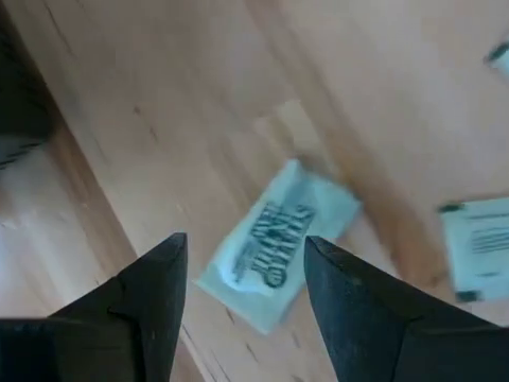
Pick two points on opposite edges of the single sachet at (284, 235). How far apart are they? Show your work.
Actual size ≈ 6.4 cm
Edge pixels: (230, 309), (327, 178)
Size in pixels = √((327 - 230)² + (309 - 178)²) = 163 px
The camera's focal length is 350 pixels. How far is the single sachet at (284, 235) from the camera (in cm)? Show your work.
Distance from the camera = focal length · actual size / size in pixels = 350 · 6.4 / 163 = 13.7 cm
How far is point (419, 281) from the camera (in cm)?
12.3
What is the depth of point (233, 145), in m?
0.134
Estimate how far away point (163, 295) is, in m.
0.073
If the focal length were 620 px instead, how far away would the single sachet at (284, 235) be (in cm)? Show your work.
Distance from the camera = focal length · actual size / size in pixels = 620 · 6.4 / 163 = 24.3 cm
